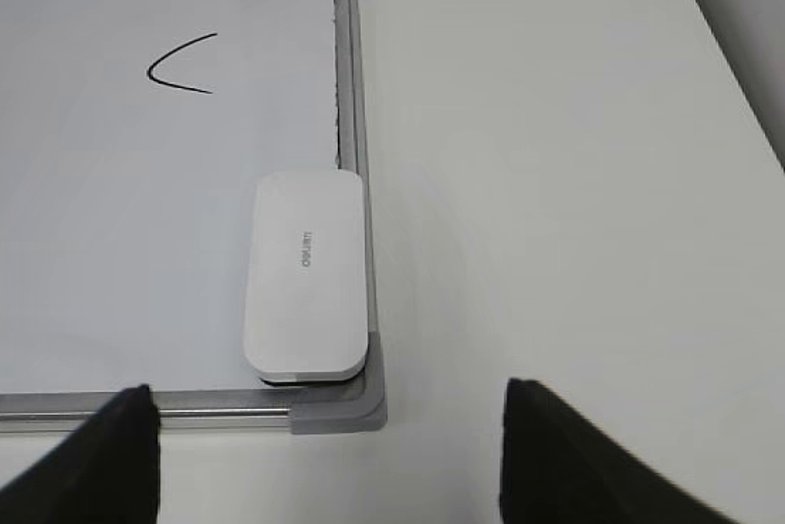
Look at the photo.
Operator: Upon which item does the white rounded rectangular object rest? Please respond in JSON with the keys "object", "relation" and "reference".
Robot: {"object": "white rounded rectangular object", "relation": "on", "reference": "corner of the framed whiteboard"}
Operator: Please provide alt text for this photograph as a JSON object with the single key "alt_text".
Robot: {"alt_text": "A white rounded rectangular object rests on the corner of a whiteboard bearing a curved black mark, with two dark gripper fingers at the bottom of the view."}
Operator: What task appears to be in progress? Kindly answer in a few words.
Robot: Likely erasing a whiteboard mark
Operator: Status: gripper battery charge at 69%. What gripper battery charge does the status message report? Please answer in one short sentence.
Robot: The gripper battery charge is reported as 69%.
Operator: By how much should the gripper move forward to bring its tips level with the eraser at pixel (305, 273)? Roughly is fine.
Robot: 23 cm ahead.
